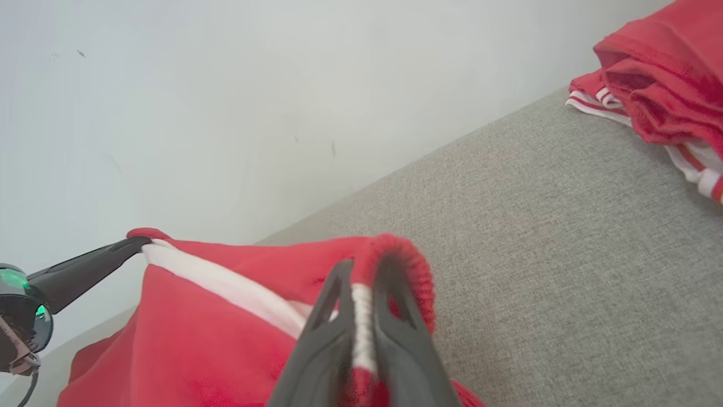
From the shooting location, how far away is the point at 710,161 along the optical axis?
0.138 m

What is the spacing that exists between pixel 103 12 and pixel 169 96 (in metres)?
0.104

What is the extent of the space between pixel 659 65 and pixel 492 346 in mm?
148

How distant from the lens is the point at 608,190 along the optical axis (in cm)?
18.2

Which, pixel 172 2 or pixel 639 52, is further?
pixel 172 2

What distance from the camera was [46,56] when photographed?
0.497m

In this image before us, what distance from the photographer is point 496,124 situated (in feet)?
1.052

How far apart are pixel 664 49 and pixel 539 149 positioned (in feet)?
0.266

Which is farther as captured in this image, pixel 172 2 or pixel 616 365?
pixel 172 2

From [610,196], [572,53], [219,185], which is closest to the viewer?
[610,196]

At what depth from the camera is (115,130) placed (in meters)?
0.535

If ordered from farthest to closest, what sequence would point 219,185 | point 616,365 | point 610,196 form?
point 219,185 > point 610,196 > point 616,365

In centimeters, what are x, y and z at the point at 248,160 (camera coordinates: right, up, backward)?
(-15.0, 5.6, -54.2)

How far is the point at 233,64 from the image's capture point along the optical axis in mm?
487

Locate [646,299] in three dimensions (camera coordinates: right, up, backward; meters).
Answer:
(0.100, -0.033, -0.129)

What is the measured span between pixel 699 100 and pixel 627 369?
10.8 cm

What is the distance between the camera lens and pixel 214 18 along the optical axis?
0.467 metres

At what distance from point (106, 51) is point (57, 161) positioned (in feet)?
0.604

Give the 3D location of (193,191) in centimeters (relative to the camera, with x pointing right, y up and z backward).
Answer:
(-23.7, 1.6, -57.0)

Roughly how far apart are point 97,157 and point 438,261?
540 millimetres

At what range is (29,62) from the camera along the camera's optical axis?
0.502m

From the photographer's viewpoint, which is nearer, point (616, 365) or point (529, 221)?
point (616, 365)

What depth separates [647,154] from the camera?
0.190 metres
